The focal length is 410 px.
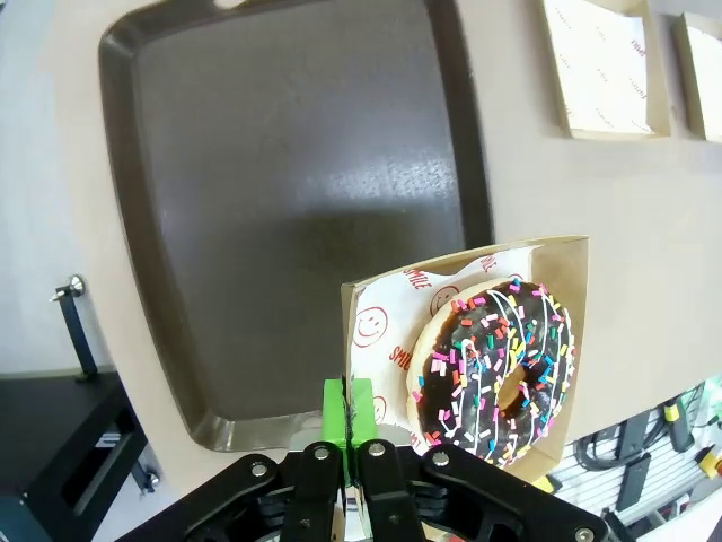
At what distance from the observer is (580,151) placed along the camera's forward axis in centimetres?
32.3

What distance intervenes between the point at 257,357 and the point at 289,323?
44 mm

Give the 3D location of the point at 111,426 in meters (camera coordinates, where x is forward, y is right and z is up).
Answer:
(0.991, -0.735, -0.440)

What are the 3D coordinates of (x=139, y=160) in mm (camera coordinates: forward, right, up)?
(294, -183, 95)

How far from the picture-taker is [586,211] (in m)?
0.337

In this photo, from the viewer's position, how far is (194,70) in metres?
0.281

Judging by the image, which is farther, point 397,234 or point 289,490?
point 397,234

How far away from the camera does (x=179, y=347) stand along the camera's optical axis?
333 mm

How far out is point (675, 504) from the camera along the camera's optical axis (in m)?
0.708

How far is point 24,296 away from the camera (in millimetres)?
1089

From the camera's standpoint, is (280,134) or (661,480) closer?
(280,134)

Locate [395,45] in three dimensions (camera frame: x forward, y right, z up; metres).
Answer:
(0.287, 0.027, 0.182)

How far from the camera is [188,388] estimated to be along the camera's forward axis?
34.0 centimetres

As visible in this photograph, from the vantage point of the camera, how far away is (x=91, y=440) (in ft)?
2.871

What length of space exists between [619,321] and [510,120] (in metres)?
0.239

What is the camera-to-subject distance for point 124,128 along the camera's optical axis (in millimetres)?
280

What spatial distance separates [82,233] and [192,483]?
28.3 cm

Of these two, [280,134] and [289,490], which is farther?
[280,134]

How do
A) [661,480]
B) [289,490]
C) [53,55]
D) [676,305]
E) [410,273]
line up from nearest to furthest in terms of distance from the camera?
[289,490] → [410,273] → [53,55] → [676,305] → [661,480]

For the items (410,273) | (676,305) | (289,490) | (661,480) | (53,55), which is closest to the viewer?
(289,490)

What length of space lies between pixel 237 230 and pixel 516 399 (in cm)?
24.2

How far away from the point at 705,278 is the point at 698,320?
5.4 centimetres

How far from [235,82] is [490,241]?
0.774ft
